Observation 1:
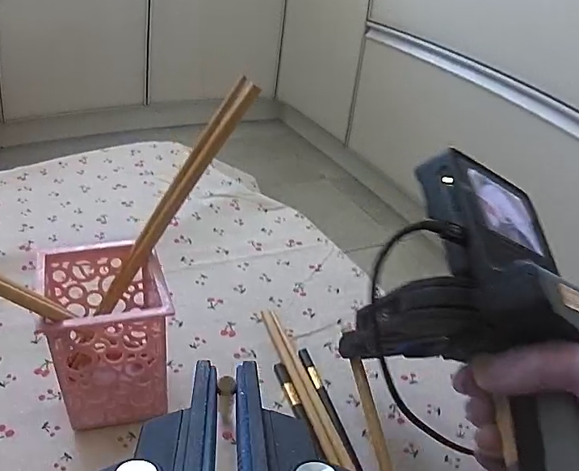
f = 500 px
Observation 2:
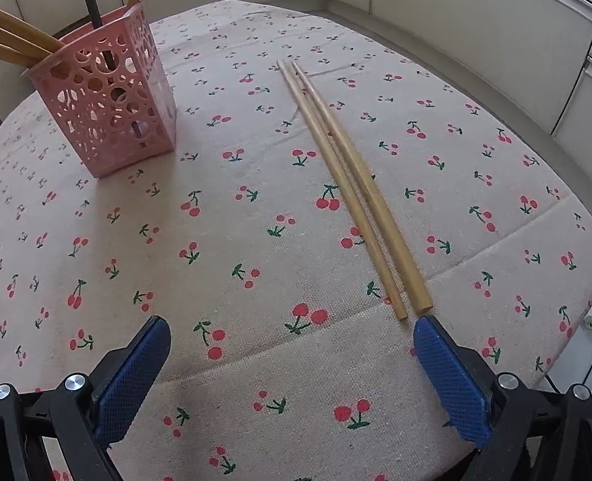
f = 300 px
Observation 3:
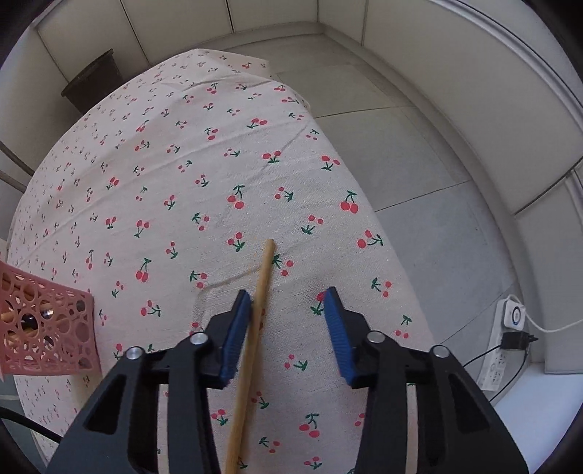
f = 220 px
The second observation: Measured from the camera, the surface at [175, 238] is 0.153 m away.
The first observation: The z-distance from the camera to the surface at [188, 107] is 1.415 m.
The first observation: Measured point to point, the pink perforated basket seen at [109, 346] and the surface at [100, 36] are 1.142 m apart.
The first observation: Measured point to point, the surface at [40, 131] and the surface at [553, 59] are 1.230 m apart.
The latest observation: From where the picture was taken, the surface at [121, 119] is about 0.198 m away.
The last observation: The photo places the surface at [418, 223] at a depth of 0.416 m.
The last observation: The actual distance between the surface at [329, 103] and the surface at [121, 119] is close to 0.541 m.
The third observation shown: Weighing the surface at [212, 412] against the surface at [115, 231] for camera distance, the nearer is the surface at [212, 412].
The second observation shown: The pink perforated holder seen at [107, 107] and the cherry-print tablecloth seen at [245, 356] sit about 0.164 m from each other.
